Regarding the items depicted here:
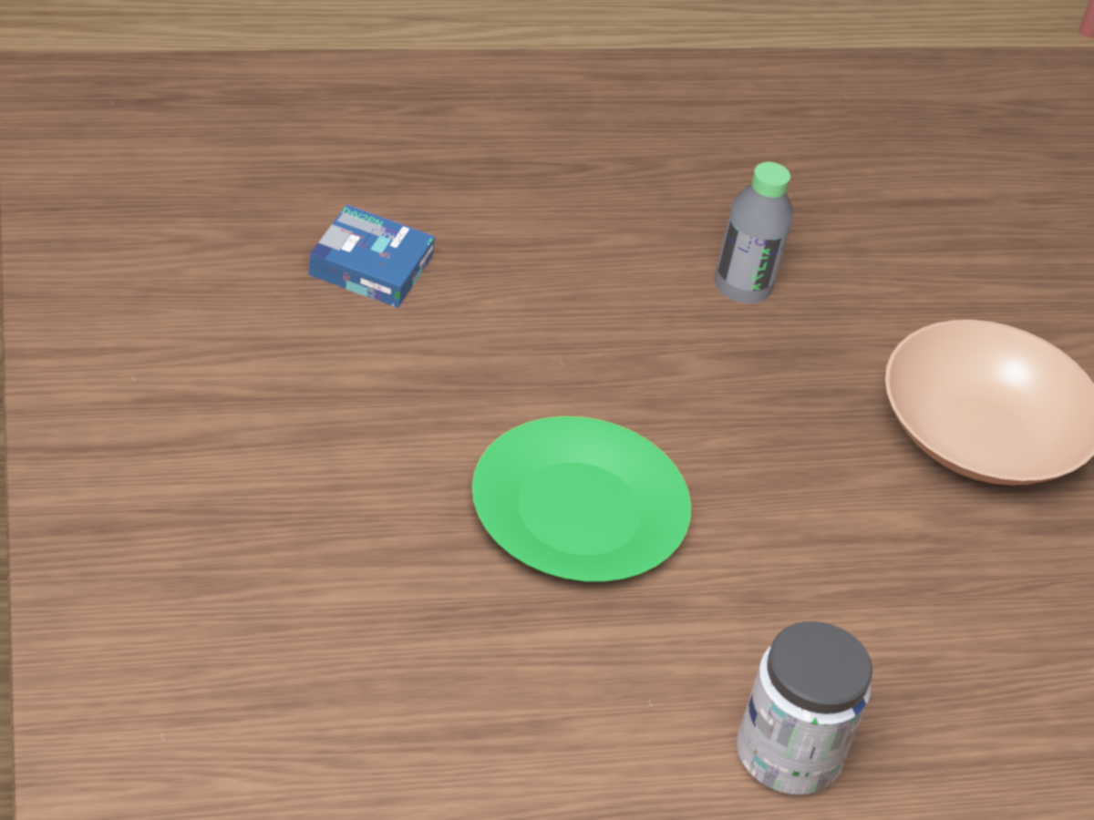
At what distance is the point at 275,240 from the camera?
1922mm

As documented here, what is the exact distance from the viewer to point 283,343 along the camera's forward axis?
183.5 cm

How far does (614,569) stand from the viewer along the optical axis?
5.551 feet

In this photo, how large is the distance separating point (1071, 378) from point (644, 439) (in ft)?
1.240

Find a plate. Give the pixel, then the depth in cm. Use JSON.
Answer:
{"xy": [582, 498], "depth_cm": 175.3}

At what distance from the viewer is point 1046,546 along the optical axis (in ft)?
5.870

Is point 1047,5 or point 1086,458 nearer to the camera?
point 1086,458

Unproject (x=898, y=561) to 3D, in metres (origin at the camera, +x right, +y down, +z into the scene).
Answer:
(0.276, 0.119, 1.756)

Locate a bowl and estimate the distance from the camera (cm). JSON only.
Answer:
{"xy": [992, 402], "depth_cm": 189.3}

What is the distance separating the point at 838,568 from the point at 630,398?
0.230m

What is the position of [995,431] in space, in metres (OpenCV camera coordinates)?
(0.375, 0.018, 1.868)

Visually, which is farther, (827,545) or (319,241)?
(319,241)

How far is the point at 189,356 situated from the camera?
71.28 inches

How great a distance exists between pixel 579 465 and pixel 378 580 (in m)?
0.202

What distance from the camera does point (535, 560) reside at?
168.6 cm

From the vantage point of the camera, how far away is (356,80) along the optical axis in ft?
6.860

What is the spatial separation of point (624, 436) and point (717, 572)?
5.56 inches

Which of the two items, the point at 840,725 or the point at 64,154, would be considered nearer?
the point at 840,725

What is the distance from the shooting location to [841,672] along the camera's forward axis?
152.8cm
